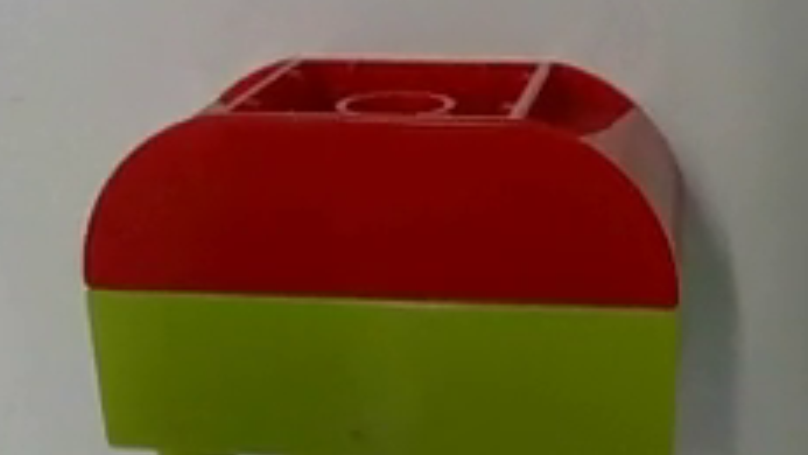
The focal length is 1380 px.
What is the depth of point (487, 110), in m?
0.16
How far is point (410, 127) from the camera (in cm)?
13.5
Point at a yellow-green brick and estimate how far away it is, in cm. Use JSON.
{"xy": [466, 393], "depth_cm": 14.6}
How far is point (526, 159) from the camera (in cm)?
13.4
